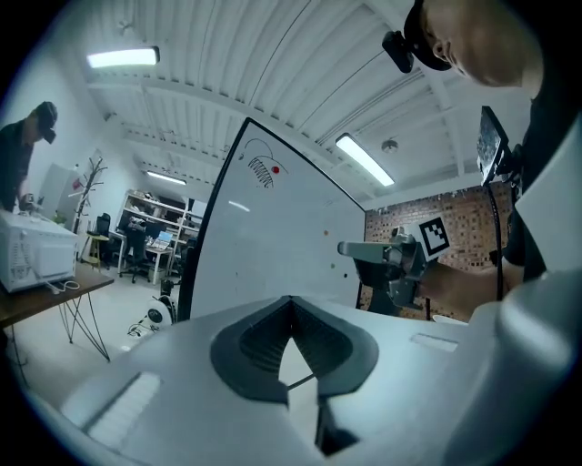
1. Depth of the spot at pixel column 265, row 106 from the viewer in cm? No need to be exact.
140 centimeters from the camera.
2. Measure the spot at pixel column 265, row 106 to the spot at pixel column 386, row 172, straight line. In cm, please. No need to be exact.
Close to 186 centimeters.
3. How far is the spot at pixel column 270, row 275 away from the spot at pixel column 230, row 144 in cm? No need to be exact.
Straight line: 260 centimeters.
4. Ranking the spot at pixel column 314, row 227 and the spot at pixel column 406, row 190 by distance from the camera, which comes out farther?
The spot at pixel column 406, row 190.
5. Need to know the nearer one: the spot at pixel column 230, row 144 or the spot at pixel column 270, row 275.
Going with the spot at pixel column 270, row 275.
